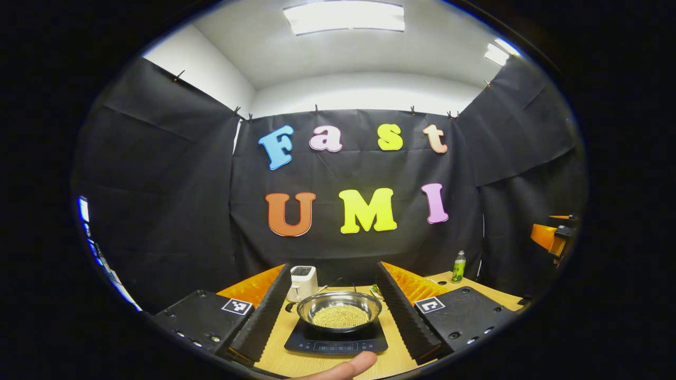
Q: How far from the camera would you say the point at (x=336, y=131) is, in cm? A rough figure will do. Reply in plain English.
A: The estimated depth of the point at (x=336, y=131) from the camera is 112 cm.
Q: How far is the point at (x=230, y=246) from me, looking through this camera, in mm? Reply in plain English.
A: Along the camera's viewing axis, the point at (x=230, y=246) is 825 mm out.
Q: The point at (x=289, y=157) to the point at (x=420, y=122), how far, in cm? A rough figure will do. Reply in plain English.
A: The distance separating the point at (x=289, y=157) and the point at (x=420, y=122) is roughly 106 cm.
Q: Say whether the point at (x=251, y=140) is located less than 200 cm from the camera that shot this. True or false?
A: True.
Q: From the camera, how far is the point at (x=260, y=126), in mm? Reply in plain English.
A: The point at (x=260, y=126) lies at roughly 1129 mm from the camera.
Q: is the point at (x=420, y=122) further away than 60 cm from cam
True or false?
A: True.
